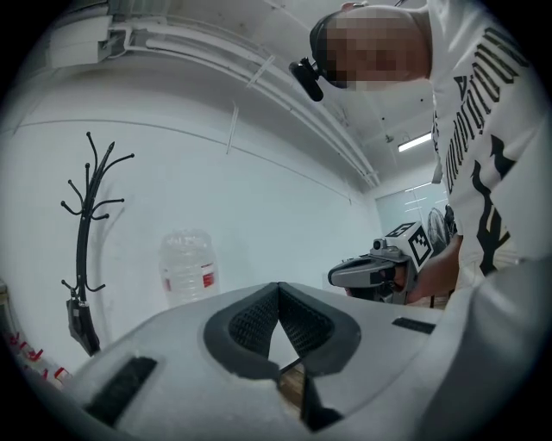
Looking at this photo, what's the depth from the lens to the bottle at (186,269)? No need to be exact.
47 cm
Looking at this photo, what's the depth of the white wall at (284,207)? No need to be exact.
129 cm
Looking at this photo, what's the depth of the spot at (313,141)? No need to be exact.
206 cm
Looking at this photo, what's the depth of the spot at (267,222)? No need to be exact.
113 cm
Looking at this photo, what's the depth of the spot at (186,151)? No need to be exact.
81 cm
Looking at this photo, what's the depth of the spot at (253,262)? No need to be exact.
97 cm
